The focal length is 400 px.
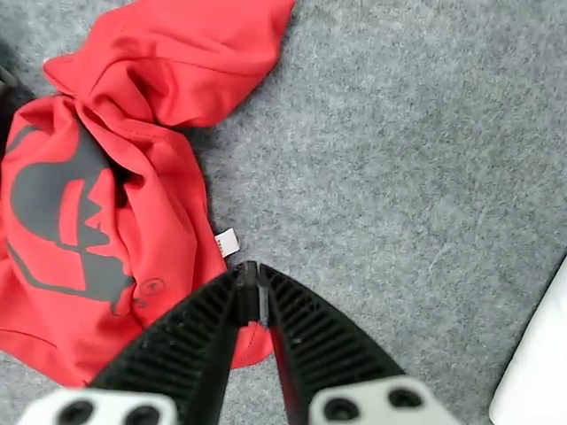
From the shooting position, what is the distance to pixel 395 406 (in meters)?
0.074

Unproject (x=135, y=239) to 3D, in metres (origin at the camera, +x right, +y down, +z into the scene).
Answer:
(-0.061, 0.014, 0.180)

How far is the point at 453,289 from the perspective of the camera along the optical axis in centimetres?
23.8

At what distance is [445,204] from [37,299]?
0.702 feet

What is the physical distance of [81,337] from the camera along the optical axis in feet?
0.612

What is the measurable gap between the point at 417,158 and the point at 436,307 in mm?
91

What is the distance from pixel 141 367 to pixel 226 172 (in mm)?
146

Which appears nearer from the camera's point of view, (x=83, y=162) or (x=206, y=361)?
(x=206, y=361)

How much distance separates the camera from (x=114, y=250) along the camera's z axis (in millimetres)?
181

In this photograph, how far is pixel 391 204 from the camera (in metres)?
0.228

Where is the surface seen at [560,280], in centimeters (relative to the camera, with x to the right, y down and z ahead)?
(16.8, 4.2, 23.5)

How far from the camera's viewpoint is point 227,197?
0.225 m

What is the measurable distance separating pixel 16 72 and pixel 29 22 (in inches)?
1.02

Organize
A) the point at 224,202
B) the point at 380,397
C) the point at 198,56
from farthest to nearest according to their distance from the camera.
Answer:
the point at 224,202 → the point at 198,56 → the point at 380,397

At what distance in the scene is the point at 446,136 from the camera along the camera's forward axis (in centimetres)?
22.0

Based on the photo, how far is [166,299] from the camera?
0.196 meters

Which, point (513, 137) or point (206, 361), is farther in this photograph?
point (513, 137)
